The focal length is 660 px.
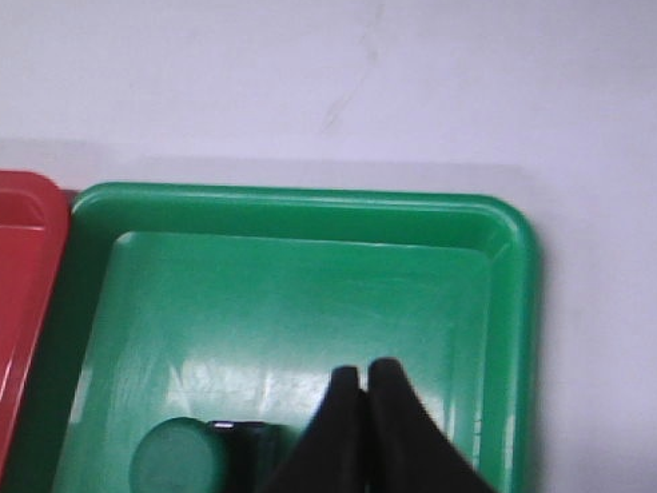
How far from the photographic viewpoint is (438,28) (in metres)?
0.37

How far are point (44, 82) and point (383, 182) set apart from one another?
0.24 m

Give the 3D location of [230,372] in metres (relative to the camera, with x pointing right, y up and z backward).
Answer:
(-0.050, -0.065, -0.344)

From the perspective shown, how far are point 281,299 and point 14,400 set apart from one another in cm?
13.6

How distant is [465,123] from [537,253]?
0.09 metres

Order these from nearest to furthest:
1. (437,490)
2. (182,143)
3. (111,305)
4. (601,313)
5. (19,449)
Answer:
(437,490) → (601,313) → (19,449) → (111,305) → (182,143)

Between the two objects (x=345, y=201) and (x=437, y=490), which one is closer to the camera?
(x=437, y=490)

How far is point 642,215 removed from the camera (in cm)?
31.7

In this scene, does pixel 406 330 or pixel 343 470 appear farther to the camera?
pixel 406 330

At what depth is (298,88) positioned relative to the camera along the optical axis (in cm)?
38.4

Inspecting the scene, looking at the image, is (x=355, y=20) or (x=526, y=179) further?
(x=355, y=20)

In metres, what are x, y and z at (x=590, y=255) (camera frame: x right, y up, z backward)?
(0.128, -0.005, -0.317)

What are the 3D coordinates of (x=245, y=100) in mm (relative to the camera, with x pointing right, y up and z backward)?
(-49, 86, -391)

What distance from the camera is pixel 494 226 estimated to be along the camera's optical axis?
30.9 cm

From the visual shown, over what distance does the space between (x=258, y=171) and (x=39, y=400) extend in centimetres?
16.2

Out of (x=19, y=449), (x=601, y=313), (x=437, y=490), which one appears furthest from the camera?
(x=19, y=449)

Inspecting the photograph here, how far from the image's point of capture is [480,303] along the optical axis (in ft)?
1.06

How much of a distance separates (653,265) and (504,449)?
4.58 inches

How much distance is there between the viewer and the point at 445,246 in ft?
1.09

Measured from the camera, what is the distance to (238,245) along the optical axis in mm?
363

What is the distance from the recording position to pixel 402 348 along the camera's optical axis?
1.072 ft

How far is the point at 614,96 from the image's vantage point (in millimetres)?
337

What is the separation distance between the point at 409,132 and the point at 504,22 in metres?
0.08
